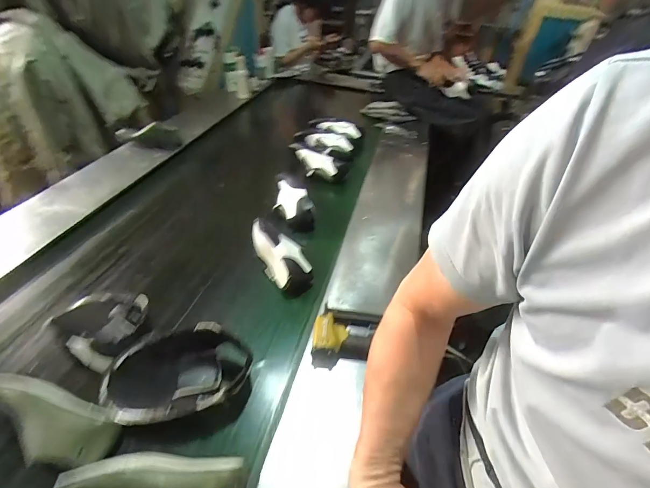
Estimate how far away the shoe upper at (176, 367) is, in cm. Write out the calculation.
Opposite edges: (98, 392), (253, 355)
Real size across the line of sight ≈ 29.7 cm
Size in the image = √((253 - 98)² + (392 - 355)²) = 159 px
Focal length ≈ 340 px
Distance = focal length × real size / size in the image = 340 × 29.7 / 159 = 63.5 cm
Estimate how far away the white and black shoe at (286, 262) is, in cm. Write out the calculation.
Opposite edges: (259, 217), (300, 295)
Real size across the line of sight ≈ 23.5 cm
Size in the image = √((300 - 259)² + (295 - 217)²) = 88 px
Distance = focal length × real size / size in the image = 340 × 23.5 / 88 = 90.8 cm
